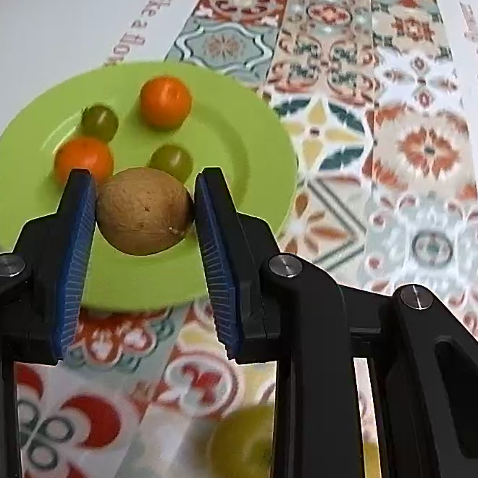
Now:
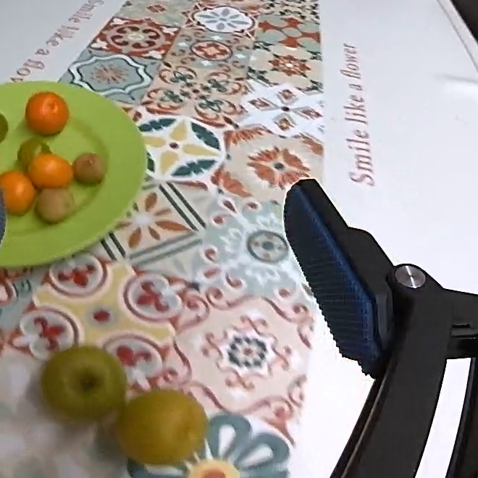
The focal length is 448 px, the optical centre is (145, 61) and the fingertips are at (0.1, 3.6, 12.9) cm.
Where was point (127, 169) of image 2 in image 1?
[272, 165]
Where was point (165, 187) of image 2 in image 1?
[314, 184]
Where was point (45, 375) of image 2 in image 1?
[205, 438]
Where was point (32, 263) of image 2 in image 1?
[172, 303]
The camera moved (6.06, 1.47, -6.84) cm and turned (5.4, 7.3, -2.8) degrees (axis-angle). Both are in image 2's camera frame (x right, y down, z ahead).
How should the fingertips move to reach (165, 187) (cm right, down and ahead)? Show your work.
Match in image 1: (314, 184)
Lens distortion: too large to triangulate
Depth ≈ 36.6 cm
Right of the camera ≈ 1.7 cm
Down from the camera ≈ 10.6 cm
From the fingertips = (right, down, depth) - fingertips = (1.7, 10.6, 36.6) - (0.1, 3.6, 12.9) = (1.6, 7.0, 23.7) cm
Between the fingers? no
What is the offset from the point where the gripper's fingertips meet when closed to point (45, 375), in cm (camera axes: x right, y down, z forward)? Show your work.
Match in image 1: (205, 438)
Lens distortion: too large to triangulate
Depth ≈ 19.2 cm
Right of the camera ≈ -5.4 cm
Down from the camera ≈ 16.8 cm
From the fingertips = (right, down, depth) - fingertips = (-5.4, 16.8, 19.2) - (0.1, 3.6, 12.9) = (-5.5, 13.2, 6.3) cm
Between the fingers? no
